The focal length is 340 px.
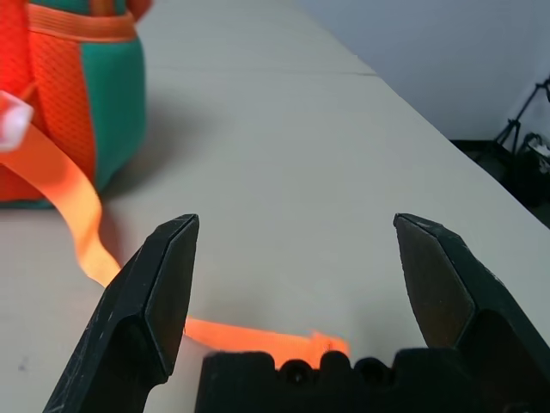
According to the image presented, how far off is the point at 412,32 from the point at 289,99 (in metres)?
1.422

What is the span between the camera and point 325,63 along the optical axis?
533mm

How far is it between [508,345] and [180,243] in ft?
0.284

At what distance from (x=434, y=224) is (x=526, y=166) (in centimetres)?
208.1

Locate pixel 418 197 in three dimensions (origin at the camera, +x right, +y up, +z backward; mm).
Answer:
(124, 7, -280)

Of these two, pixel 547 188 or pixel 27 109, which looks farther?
pixel 547 188

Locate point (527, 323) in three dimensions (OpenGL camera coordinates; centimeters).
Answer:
(5.4, -2.5, -7.0)

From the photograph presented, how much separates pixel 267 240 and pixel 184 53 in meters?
0.381

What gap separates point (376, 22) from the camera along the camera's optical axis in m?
1.447

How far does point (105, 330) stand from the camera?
0.237 ft

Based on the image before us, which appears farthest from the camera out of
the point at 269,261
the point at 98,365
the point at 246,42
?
the point at 246,42

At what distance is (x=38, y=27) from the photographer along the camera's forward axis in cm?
17.7

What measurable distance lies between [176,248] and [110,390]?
4.1 centimetres

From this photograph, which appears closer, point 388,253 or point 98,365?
point 98,365

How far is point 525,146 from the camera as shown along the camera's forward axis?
5.832ft

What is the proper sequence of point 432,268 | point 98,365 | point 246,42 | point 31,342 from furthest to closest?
point 246,42, point 31,342, point 432,268, point 98,365

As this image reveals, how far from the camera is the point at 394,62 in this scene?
1589 millimetres

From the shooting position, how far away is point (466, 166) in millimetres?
333

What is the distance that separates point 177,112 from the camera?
0.347 metres

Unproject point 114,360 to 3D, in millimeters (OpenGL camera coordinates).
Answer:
(-33, -33, -72)

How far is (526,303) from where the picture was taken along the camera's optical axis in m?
0.207

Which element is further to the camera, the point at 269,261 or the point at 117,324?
the point at 269,261

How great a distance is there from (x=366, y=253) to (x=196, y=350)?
0.404ft
